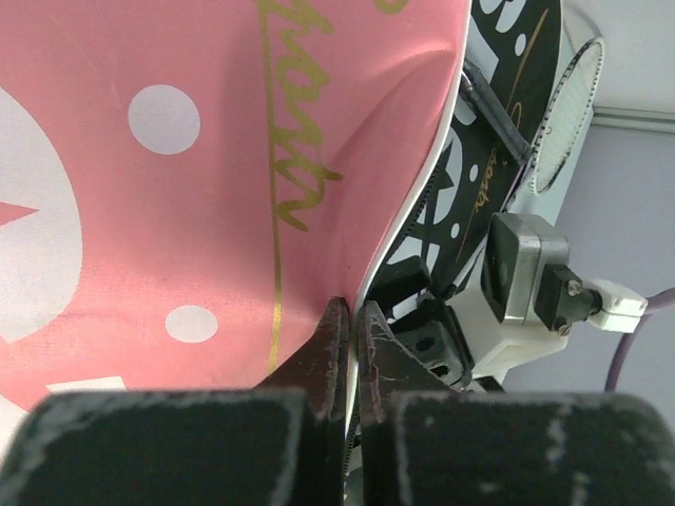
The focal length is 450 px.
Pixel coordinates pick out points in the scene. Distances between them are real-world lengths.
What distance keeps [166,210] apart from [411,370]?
12.4 cm

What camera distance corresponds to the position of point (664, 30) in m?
0.538

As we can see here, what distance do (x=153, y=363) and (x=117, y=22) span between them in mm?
123

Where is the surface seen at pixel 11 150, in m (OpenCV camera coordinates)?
(-0.102, -0.032, 0.146)

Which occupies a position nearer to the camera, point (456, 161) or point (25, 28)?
point (25, 28)

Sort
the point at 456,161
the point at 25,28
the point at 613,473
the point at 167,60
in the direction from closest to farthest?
the point at 613,473 < the point at 25,28 < the point at 167,60 < the point at 456,161

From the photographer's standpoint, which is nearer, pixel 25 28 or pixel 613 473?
pixel 613 473

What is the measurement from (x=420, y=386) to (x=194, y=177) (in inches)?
5.13

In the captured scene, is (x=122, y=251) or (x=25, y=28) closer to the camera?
(x=25, y=28)

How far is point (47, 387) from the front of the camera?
16.9cm

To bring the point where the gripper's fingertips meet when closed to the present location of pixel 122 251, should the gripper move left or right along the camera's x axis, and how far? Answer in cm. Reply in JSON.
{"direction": "left", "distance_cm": 8.5}

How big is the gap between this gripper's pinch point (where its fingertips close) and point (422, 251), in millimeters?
288

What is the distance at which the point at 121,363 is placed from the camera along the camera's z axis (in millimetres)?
179

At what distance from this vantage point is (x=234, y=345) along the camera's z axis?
190mm

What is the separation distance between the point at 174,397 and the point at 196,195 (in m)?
0.153

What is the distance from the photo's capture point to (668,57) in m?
0.587

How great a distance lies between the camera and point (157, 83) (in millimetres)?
162

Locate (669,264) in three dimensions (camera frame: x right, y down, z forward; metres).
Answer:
(0.546, 0.018, 0.710)

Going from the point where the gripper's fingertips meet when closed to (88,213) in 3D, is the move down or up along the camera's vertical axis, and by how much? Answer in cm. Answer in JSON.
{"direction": "up", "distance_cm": 3.2}

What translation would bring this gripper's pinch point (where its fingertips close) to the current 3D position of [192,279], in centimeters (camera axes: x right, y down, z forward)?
(-6.3, -0.7, 3.4)

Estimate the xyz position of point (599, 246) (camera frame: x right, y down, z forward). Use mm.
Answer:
(468, -12, 780)

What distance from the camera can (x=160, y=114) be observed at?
0.541ft

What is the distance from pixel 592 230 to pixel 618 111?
0.712 ft

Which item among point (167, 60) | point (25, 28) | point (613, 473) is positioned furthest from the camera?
point (167, 60)

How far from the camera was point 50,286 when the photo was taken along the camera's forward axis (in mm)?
162

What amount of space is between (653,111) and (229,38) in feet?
2.724

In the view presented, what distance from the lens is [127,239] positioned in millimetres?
170
